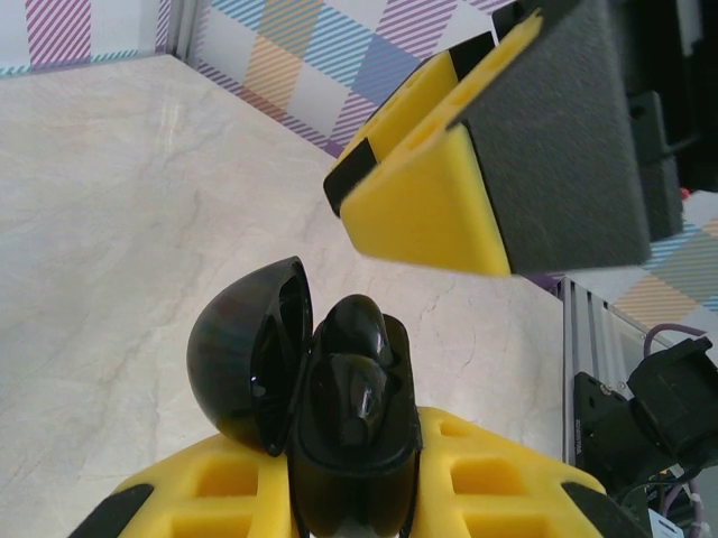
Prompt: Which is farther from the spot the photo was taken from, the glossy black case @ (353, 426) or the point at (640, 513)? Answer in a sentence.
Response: Of the glossy black case @ (353, 426) and the point at (640, 513), the one with the larger depth is the point at (640, 513).

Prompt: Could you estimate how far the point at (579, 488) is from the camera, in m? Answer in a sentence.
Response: The distance from the camera to the point at (579, 488) is 0.059 metres.

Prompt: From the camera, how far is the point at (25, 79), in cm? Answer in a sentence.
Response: In camera coordinates, the point at (25, 79) has a depth of 49.2 centimetres.

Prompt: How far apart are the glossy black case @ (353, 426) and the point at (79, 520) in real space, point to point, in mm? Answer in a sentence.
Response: A straight line from the glossy black case @ (353, 426) to the point at (79, 520) would be 259 millimetres long.

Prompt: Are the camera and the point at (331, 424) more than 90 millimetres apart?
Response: Nope

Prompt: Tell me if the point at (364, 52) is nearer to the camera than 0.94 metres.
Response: Yep

